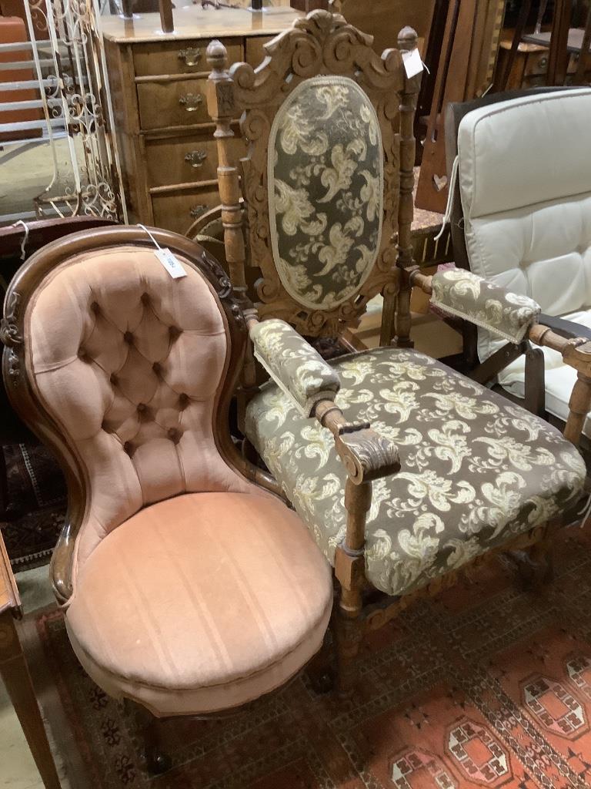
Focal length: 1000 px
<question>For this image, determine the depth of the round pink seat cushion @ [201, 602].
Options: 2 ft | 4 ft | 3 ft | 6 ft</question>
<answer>6 ft</answer>
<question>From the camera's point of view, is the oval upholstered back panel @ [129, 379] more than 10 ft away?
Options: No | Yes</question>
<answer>No</answer>
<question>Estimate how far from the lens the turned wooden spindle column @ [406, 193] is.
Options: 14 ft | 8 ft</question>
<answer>8 ft</answer>
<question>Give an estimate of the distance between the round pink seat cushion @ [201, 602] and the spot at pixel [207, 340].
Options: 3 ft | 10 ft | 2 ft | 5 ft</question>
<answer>2 ft</answer>
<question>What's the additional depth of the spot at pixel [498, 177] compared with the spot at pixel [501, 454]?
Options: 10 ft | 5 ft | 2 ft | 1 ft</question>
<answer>1 ft</answer>
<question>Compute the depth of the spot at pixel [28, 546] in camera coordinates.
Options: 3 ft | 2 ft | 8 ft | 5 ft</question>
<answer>8 ft</answer>
